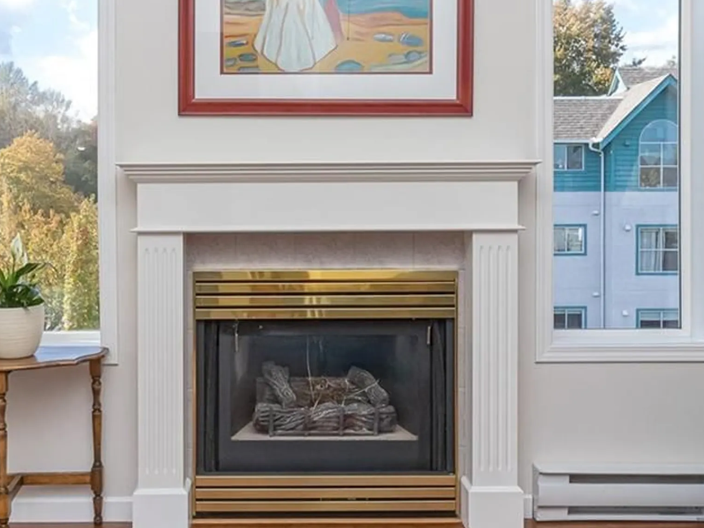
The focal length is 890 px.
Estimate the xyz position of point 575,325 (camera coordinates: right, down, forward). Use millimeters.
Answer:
(827, 223, 3390)

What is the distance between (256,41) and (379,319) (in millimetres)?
1071

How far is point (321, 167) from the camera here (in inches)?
116

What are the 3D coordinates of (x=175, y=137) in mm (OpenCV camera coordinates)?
(-626, -447, 3097)

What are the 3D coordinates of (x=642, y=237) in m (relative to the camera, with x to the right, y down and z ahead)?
(1.08, -0.10, 3.40)

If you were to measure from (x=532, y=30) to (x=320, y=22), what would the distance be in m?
0.75

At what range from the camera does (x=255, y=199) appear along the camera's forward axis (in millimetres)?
2994

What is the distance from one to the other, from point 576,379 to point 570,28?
1291 millimetres

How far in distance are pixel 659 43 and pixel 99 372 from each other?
93.2 inches

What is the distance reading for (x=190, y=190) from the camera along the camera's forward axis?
2983 mm

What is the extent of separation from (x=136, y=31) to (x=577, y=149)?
1.66m

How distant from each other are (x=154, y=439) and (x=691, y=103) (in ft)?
7.53

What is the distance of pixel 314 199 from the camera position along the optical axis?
9.87 feet

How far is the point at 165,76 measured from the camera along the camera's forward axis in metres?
3.09

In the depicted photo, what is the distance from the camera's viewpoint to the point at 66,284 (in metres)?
3.24

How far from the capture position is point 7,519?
2.83 meters

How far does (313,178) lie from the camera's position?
9.82 feet

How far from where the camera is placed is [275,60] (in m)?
3.10
